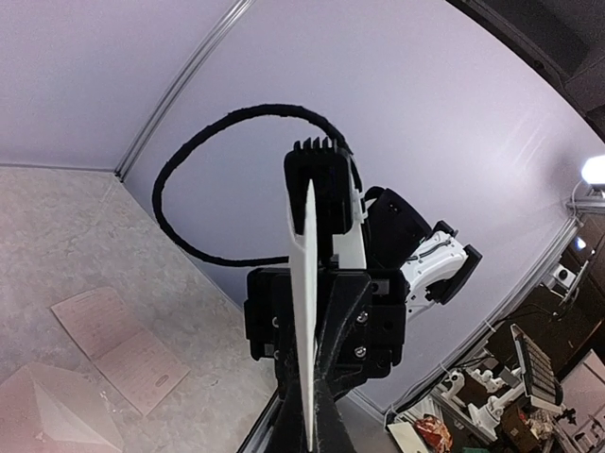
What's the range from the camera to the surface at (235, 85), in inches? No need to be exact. 32
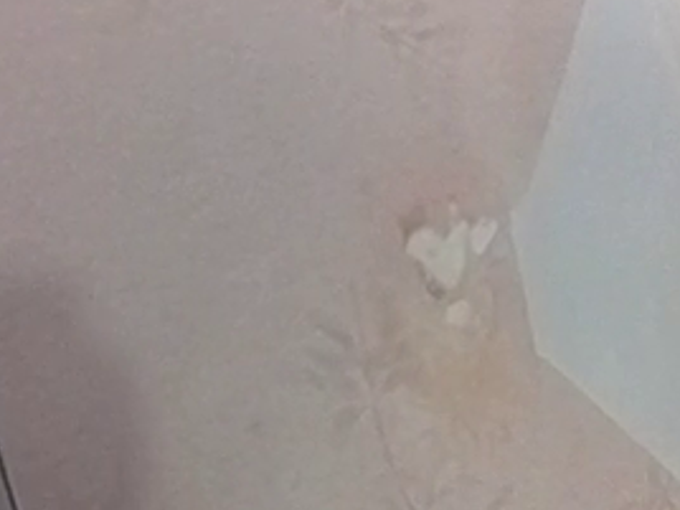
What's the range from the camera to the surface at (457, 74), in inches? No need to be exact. 4
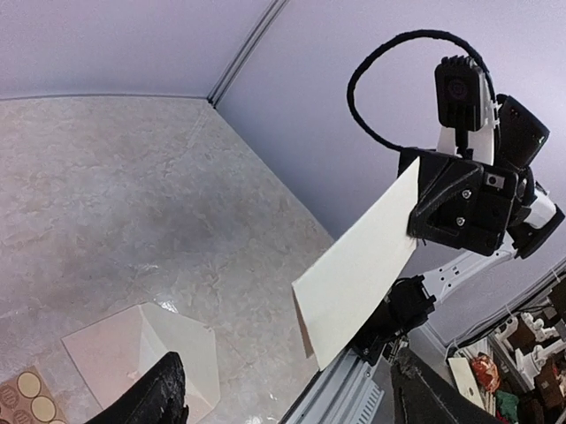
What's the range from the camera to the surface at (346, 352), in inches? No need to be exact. 20
